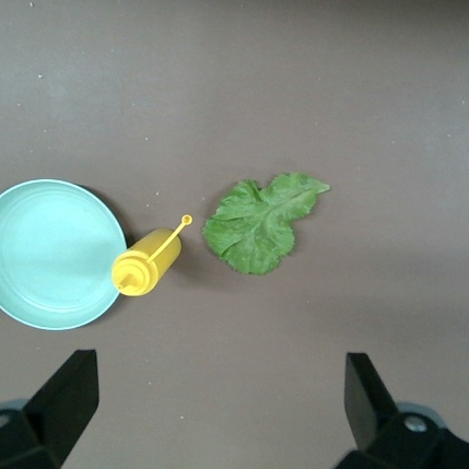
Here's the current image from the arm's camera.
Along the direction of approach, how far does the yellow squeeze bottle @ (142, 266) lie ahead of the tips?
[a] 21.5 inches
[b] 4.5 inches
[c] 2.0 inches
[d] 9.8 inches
d

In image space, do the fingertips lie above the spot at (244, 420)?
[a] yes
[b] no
a

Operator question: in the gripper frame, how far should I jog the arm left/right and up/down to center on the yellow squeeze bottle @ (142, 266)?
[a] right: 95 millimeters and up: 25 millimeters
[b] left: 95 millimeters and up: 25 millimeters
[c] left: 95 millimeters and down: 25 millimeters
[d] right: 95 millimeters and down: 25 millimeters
c

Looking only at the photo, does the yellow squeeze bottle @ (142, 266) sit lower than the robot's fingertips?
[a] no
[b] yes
a

